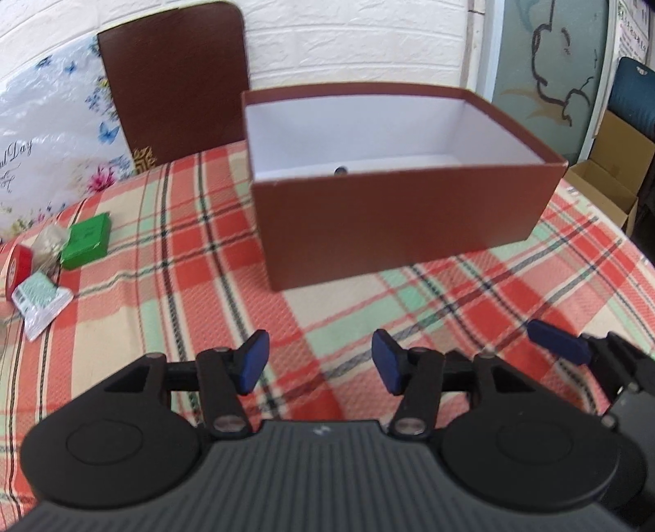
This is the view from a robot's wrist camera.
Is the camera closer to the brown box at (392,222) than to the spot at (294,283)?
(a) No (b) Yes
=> b
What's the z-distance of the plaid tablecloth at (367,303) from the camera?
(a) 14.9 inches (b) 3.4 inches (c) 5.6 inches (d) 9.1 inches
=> d
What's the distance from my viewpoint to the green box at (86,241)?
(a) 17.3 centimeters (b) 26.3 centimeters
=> b
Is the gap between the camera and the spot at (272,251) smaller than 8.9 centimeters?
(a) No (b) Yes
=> a
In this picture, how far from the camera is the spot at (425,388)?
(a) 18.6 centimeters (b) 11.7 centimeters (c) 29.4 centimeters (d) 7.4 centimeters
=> d
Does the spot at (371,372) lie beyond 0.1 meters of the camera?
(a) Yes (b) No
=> a
